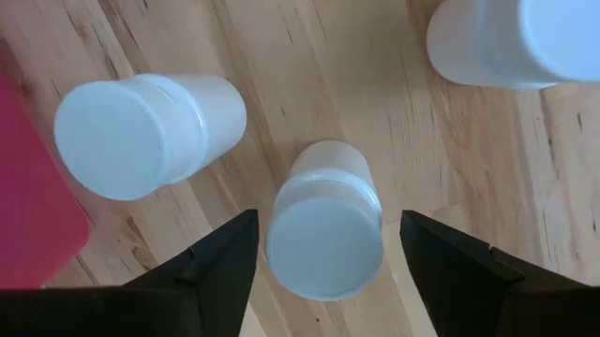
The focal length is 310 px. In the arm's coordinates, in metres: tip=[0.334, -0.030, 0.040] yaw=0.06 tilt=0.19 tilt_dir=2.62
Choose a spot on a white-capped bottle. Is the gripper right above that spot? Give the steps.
White-capped bottle: pixel (326, 220)
Where the gripper would land: (335, 220)
Offset right in the image ≈ -0.001 m
Offset up in the image ≈ 0.010 m
Image right, in the arm's axes = (cos(yaw), sin(yaw)) = (cos(0.06), sin(0.06)) = (0.998, 0.060)
Image up, in the arm's axes = (-sin(yaw), cos(yaw)) = (-0.060, 0.998)
Move = offset right × image right + offset up × image up = -0.001 × (0.998, 0.060) + 0.010 × (-0.060, 0.998) = (-0.002, 0.010) m
Target = tip + move = (0.334, -0.030) + (-0.002, 0.010) = (0.332, -0.020) m
Length of the move = √((-0.002)² + 0.010²) = 0.010 m
Lined up (within 0.02 m)? 0.010 < 0.02, so yes
